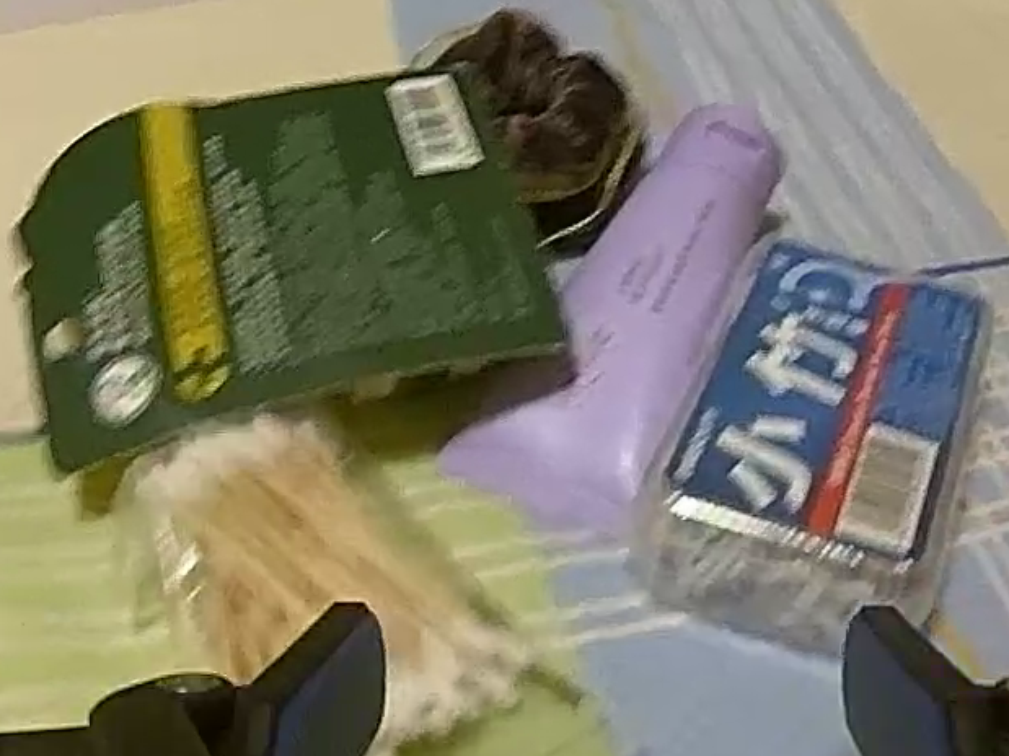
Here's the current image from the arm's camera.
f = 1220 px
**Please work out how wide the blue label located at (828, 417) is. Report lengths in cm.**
roughly 5.0 cm

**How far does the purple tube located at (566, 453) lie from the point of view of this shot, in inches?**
roughly 9.9 in

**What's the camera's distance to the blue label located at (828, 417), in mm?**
roughly 229 mm

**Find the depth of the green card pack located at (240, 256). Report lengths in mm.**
roughly 249 mm

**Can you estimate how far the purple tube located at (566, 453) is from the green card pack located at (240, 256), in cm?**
roughly 8.1 cm

